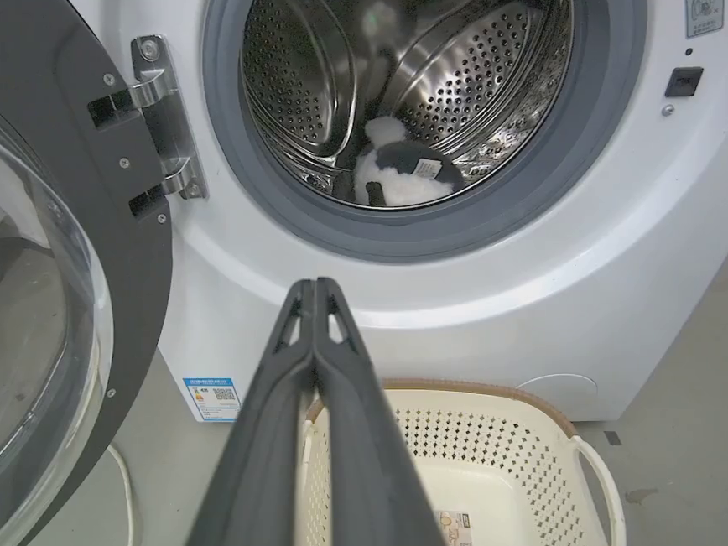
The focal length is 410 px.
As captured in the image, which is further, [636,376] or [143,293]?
[636,376]

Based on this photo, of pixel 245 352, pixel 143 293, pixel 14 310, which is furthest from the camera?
pixel 245 352

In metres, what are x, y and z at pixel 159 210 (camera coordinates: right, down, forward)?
(-0.172, -0.055, 0.330)

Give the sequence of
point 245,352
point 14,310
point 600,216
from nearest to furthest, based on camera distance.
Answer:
point 14,310, point 600,216, point 245,352

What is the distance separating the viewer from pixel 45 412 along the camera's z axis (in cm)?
26.9

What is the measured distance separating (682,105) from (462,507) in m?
0.49

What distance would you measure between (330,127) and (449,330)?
419mm

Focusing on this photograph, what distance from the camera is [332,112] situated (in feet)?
2.33

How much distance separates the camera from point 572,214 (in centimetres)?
42.0

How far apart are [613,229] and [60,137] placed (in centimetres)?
47.8

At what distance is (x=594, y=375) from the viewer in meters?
0.54

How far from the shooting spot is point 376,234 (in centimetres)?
45.0

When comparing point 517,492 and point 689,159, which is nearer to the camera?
point 689,159

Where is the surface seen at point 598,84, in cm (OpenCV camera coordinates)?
(18.7, -15.3, 35.3)

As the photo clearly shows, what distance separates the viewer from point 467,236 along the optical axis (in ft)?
1.42

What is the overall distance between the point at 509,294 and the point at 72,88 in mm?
434

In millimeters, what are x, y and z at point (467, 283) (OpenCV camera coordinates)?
(110, 9, 461)

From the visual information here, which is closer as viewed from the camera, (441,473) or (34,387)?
(34,387)

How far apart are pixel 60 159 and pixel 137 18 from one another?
0.14m

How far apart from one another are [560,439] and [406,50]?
0.58 metres

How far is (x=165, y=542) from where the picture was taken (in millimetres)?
500

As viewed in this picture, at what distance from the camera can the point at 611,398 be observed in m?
0.57

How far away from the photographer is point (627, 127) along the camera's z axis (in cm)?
37.2
